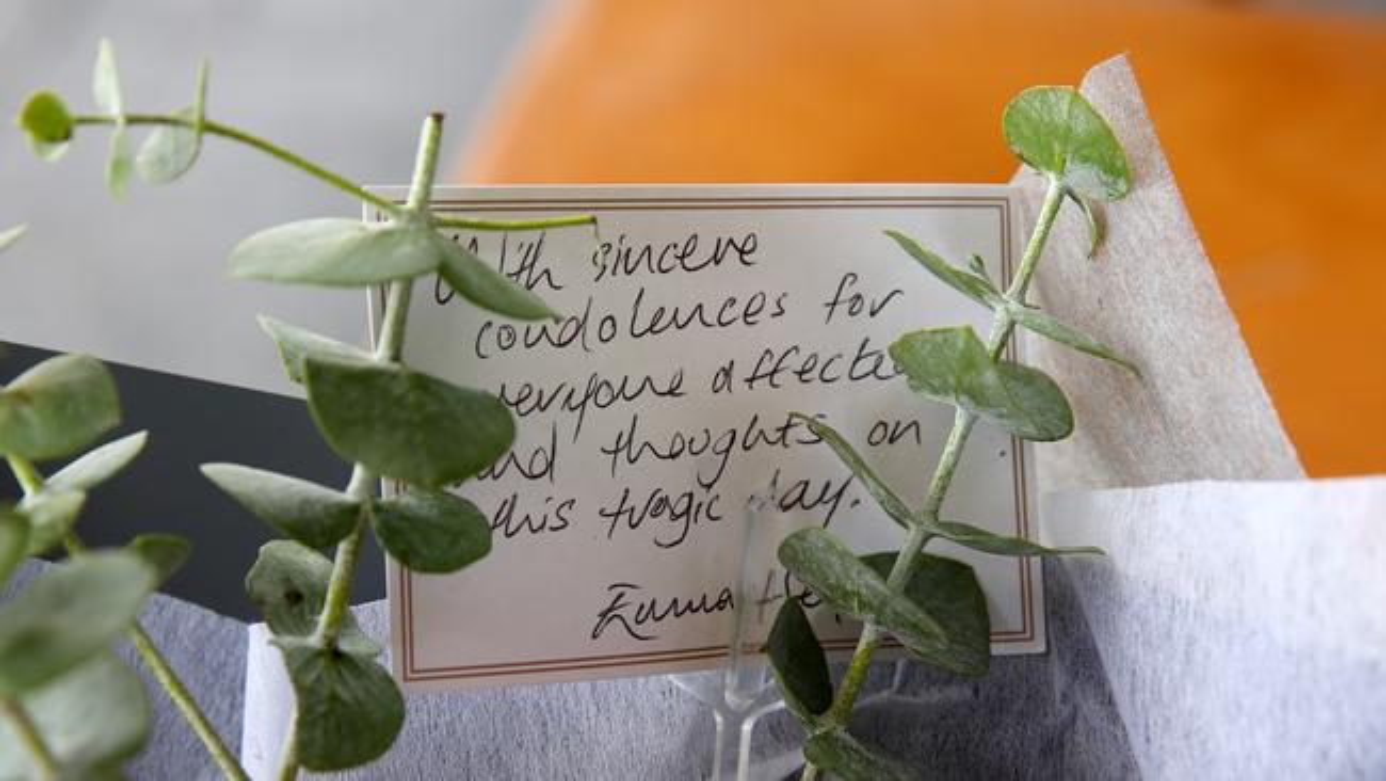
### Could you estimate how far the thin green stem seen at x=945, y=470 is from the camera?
37.7 centimetres

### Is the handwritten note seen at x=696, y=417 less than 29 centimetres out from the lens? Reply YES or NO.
NO

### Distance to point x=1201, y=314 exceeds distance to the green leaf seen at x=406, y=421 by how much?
6.0 centimetres

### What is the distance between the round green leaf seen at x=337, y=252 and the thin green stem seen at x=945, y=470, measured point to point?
11.3 centimetres

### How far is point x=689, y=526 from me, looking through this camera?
39.1 centimetres

